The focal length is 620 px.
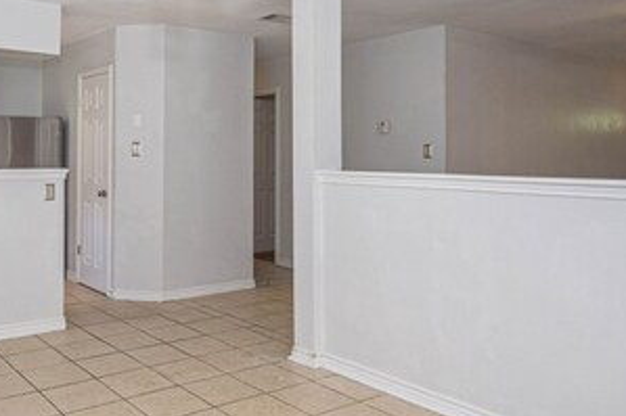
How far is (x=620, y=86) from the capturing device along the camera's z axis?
8.13 meters

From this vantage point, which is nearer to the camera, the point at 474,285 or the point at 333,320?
the point at 474,285

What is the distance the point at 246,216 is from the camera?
19.2ft

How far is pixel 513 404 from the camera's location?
3163mm

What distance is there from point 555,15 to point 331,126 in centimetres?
257

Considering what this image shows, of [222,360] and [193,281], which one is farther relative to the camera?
[193,281]

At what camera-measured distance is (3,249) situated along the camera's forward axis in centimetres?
398

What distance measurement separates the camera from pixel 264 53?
22.1 feet

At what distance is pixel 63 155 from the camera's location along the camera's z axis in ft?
19.2

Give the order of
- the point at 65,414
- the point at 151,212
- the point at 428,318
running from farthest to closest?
the point at 151,212 > the point at 428,318 > the point at 65,414

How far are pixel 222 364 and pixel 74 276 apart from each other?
2.79 m

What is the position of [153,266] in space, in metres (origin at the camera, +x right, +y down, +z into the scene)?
(-1.35, 0.50, 5.19)

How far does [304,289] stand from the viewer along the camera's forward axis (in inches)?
155

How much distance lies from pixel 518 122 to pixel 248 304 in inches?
127

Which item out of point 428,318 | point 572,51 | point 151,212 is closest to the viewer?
point 428,318

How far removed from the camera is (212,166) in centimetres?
551

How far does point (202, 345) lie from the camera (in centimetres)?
411

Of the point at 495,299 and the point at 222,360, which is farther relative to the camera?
the point at 222,360

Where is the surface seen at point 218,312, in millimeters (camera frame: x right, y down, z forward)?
(-763, 817, 4973)

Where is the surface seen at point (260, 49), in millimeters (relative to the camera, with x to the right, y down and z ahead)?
(-560, -1668, 6466)

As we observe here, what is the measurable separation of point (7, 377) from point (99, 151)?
8.33 feet

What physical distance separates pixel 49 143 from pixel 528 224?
4413 mm

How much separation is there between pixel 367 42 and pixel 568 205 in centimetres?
369
